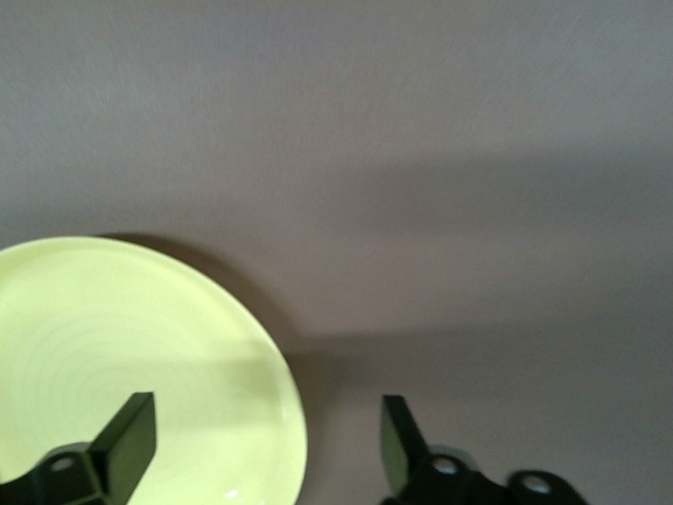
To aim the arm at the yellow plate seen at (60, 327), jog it 10.0 centimeters left and 1.9 centimeters up.
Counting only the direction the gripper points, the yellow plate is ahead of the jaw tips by 4.5 centimeters.
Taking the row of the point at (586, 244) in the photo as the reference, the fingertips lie below it.
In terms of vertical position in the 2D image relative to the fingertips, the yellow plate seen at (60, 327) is further up.
